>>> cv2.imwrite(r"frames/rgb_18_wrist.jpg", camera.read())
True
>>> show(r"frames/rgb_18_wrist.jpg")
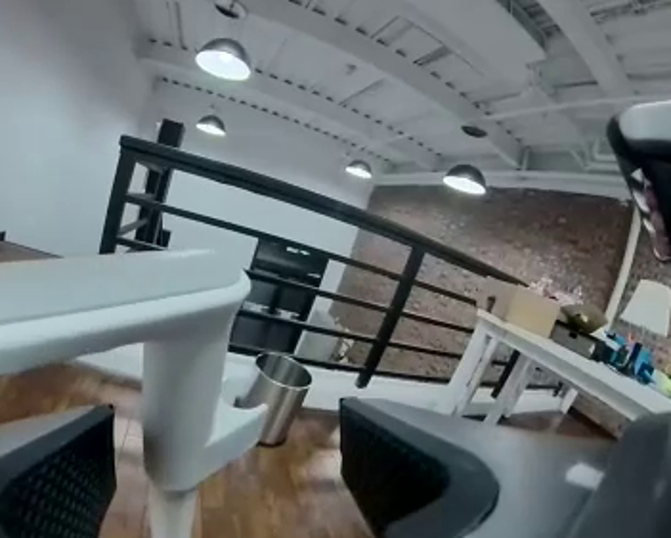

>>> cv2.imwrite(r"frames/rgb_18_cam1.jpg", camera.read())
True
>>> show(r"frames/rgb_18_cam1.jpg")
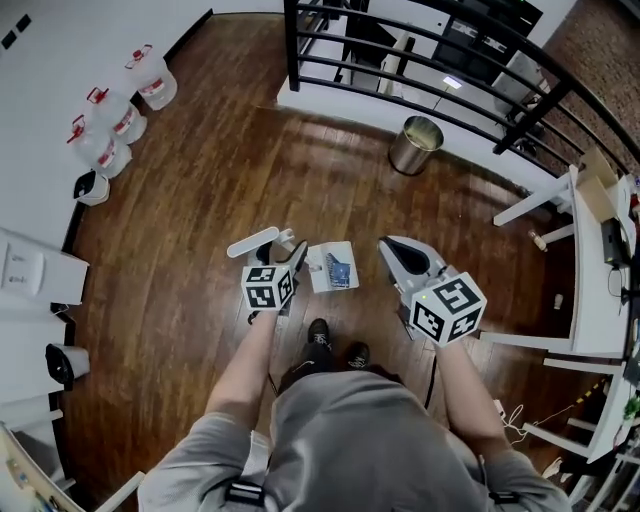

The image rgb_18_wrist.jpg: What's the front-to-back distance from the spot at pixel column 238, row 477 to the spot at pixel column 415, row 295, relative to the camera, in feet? 15.9 ft
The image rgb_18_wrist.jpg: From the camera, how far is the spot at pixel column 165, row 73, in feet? 13.9 ft
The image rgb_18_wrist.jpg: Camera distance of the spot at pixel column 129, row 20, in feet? 7.4 ft
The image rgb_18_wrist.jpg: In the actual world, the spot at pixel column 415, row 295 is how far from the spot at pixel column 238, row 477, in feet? 17.0 ft
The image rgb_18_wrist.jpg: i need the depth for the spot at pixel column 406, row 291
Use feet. 5.2 ft
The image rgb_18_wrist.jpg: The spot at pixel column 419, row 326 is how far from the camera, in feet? 17.4 ft
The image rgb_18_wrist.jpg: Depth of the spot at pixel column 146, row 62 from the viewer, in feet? 11.1 ft
